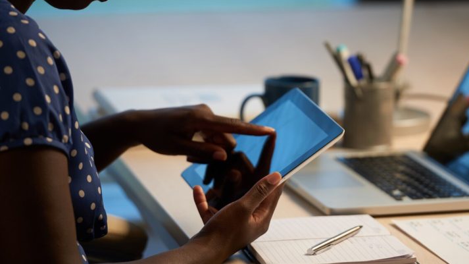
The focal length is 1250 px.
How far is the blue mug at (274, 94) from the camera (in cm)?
187.6
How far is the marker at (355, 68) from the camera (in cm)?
196.7
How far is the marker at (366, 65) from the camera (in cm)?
197.9
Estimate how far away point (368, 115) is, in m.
1.94
